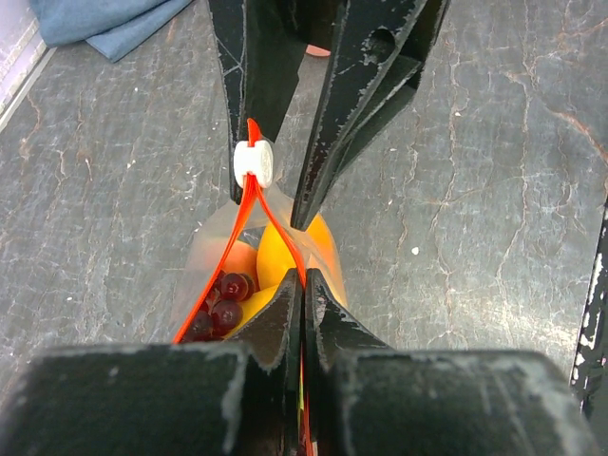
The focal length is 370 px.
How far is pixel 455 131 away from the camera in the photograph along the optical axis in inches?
15.18

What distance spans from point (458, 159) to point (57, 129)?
48.9 centimetres

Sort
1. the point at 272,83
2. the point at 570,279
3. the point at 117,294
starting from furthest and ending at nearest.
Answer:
the point at 117,294
the point at 570,279
the point at 272,83

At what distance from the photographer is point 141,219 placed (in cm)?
41.1

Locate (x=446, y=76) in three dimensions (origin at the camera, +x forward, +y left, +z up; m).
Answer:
(0.407, -0.151, 0.167)

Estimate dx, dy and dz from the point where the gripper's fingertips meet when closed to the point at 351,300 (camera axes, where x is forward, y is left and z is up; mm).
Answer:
(200, -42, -50)

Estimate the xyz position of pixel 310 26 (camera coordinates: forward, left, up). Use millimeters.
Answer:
(147, 0, 80)

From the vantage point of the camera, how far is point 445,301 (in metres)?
0.335

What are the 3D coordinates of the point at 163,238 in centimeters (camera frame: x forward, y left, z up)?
(39.9, 15.8, -1.2)

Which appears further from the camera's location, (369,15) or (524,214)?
(524,214)

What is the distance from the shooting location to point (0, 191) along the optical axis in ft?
1.492

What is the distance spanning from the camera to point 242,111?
5.04 inches

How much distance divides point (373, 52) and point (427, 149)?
0.989 ft

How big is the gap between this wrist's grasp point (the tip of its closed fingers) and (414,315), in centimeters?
21.9

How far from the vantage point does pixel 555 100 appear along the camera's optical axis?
1.243ft

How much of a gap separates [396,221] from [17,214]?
1.452 feet

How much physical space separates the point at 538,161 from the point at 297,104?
0.259 m

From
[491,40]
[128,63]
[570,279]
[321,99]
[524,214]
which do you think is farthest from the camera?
[128,63]

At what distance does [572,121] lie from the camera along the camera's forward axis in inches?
14.54

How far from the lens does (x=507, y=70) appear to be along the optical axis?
1.306 feet

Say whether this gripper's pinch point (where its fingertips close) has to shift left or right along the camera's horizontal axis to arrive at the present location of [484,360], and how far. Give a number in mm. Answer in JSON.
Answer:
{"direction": "right", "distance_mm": 18}

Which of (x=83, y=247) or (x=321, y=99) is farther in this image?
(x=83, y=247)

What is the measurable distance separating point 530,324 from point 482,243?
3.15 inches

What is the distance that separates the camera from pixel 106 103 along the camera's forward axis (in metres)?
0.473

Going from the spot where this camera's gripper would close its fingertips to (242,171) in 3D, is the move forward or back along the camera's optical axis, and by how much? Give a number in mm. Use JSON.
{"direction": "back", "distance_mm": 27}

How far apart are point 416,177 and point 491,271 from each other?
115mm

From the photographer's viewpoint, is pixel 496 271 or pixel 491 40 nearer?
pixel 496 271
